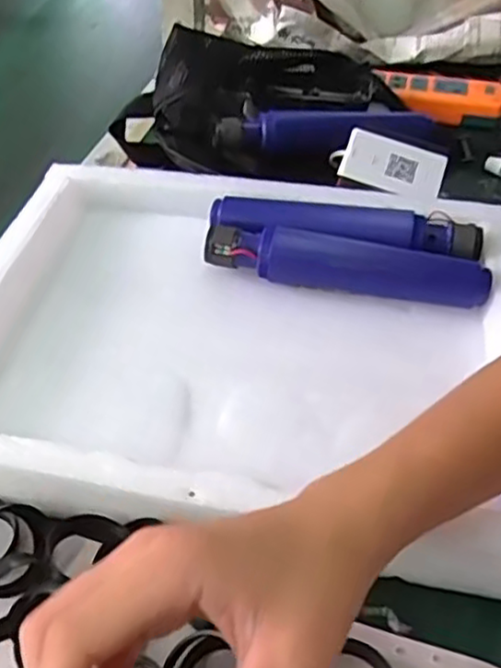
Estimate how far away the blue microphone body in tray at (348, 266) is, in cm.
47.0
